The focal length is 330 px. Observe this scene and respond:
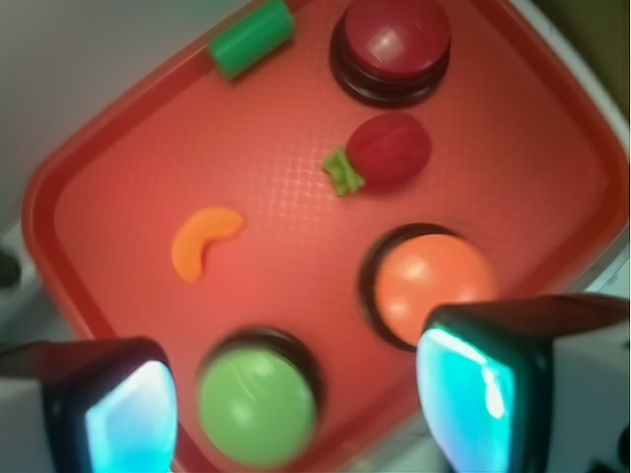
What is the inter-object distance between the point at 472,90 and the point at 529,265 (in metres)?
0.138

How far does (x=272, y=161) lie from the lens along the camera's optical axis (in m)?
0.240

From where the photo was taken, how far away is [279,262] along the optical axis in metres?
0.234

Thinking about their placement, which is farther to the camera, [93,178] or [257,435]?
[93,178]

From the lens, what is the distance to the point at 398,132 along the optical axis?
0.194 metres

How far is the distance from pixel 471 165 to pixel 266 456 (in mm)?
241

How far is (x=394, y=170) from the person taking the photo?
0.199 m

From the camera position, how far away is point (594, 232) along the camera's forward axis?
0.226 metres

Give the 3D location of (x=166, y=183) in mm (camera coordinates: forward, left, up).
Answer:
(242, 100, 43)

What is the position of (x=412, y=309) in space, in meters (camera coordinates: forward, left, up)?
(0.190, -0.067, -0.040)

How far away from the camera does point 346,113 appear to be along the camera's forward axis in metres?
0.241

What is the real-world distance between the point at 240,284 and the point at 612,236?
281 mm

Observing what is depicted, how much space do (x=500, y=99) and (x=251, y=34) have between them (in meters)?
0.192

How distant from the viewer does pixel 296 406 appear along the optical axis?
7.58 inches

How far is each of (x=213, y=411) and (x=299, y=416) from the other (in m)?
0.052

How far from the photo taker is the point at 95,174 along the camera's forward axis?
24.5 centimetres

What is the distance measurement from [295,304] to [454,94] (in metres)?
0.197

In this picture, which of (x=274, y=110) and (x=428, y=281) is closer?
(x=428, y=281)

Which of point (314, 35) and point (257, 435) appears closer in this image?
point (257, 435)

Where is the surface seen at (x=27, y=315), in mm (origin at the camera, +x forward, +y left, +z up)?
(243, 218, -60)

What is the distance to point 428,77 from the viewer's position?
224 mm
